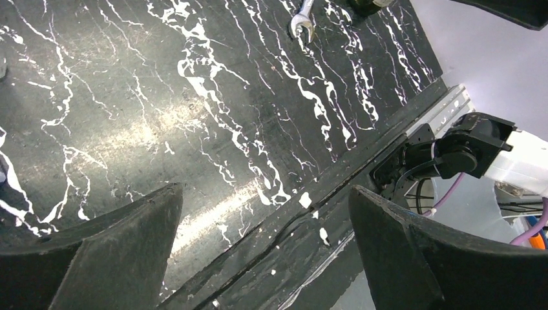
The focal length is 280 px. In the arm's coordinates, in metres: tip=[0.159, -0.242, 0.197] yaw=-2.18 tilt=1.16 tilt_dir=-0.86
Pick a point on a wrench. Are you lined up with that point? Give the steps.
Wrench: pixel (301, 22)
Spot straight below the gripper: (183, 204)
Error right in the image ≈ 0.151 m
Error up in the image ≈ 0.273 m
Image right, in the arm's axes = (cos(yaw), sin(yaw)) = (cos(-2.18), sin(-2.18)) = (-0.572, -0.820)
Image up, in the arm's axes = (-sin(yaw), cos(yaw)) = (0.820, -0.572)
Move = error right × image right + error up × image up = 0.151 × (-0.572, -0.820) + 0.273 × (0.820, -0.572) = (0.137, -0.280) m
New position = tip + move = (0.159, -0.242) + (0.137, -0.280) = (0.296, -0.522) m
Distance to move = √(0.137² + (-0.280)²) = 0.312 m
Lined up (within 0.02 m)? 0.312 ≥ 0.02, so no
